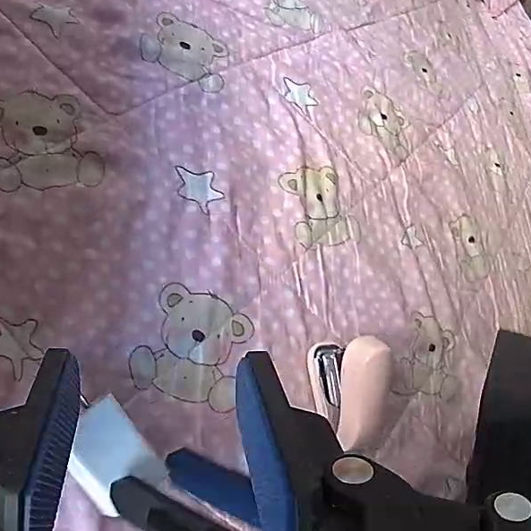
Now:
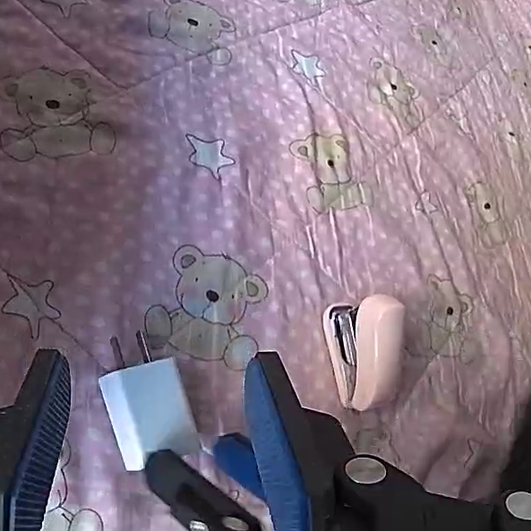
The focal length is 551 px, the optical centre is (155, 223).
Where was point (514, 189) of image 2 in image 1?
[498, 221]
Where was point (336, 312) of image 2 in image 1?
[321, 352]
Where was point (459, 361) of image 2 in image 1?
[440, 398]
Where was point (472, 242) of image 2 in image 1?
[455, 277]
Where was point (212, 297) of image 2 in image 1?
[198, 337]
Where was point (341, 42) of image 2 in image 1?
[333, 70]
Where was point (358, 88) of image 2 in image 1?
[349, 118]
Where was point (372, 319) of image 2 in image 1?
[358, 359]
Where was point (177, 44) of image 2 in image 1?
[169, 69]
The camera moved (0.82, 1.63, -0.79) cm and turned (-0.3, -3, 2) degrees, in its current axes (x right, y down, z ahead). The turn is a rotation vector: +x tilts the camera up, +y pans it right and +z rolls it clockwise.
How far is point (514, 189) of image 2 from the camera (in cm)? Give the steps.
Same point in image 1: (498, 221)
Lens distortion: too large to triangulate
Depth ≈ 43.0 cm
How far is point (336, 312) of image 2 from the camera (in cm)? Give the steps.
Same point in image 1: (321, 352)
Lens distortion: too large to triangulate
Depth ≈ 29.1 cm
